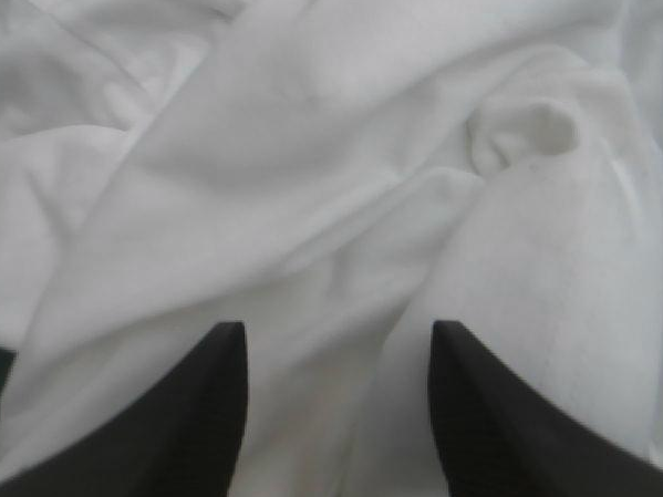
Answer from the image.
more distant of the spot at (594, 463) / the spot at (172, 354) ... the spot at (172, 354)
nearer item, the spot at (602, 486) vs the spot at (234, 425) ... the spot at (602, 486)
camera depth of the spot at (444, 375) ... 10.7 centimetres
